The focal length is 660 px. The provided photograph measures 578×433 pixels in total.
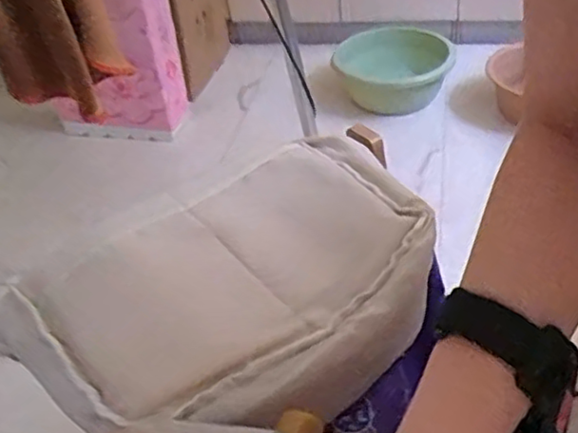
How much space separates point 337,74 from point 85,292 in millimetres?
1619

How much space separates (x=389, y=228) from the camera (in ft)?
1.908

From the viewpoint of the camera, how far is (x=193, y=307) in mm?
546

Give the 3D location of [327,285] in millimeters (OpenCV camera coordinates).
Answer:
(33, 58, 555)

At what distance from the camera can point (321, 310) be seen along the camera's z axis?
53.8cm

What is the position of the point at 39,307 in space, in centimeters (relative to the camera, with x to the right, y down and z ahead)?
(-19.5, 7.1, 53.6)

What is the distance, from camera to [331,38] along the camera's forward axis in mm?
2051

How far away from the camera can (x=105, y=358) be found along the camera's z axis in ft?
1.673

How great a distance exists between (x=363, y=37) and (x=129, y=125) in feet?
2.612

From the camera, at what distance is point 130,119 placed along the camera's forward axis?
6.896 ft

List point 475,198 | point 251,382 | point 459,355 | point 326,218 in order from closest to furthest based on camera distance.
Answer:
1. point 459,355
2. point 251,382
3. point 326,218
4. point 475,198

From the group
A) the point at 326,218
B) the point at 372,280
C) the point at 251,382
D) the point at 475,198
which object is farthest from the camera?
the point at 475,198

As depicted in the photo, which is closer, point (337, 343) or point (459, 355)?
point (459, 355)

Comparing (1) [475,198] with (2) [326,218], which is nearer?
(2) [326,218]

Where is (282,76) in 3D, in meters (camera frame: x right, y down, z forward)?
(-0.020, -0.480, 2.258)

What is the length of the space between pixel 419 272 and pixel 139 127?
5.480 ft

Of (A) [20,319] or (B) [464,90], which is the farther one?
(B) [464,90]

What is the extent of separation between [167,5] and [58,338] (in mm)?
1511

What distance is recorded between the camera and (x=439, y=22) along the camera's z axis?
7.320ft

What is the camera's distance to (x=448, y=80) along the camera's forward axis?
1.886 meters

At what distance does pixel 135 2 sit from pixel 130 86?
259 mm

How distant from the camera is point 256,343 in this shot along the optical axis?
1.704ft

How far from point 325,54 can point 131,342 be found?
163.7cm
